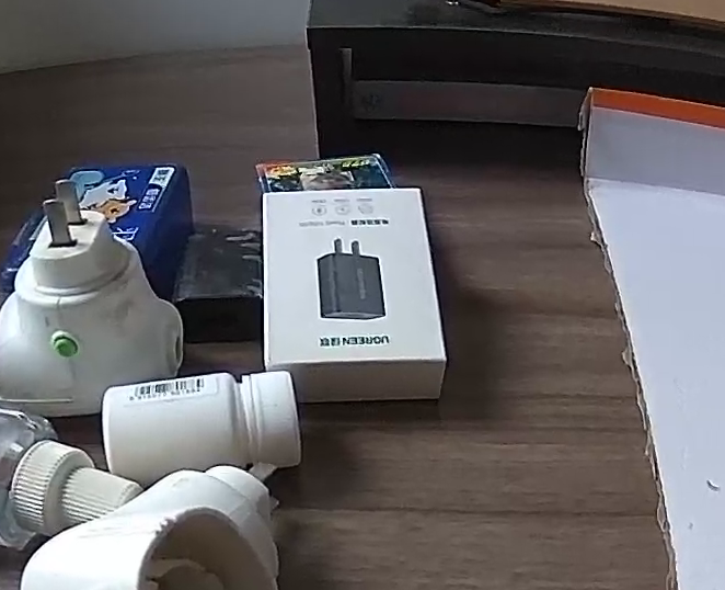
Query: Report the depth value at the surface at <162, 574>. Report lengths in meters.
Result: Roughly 0.167m.
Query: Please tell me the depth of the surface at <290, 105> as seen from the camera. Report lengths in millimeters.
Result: It's 483mm away.
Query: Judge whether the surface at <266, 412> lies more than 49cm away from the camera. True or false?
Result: False
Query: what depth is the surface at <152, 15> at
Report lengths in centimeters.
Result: It's 57.4cm away.
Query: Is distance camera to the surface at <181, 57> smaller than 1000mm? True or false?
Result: True
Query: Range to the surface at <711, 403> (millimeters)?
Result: Looks like 275mm.
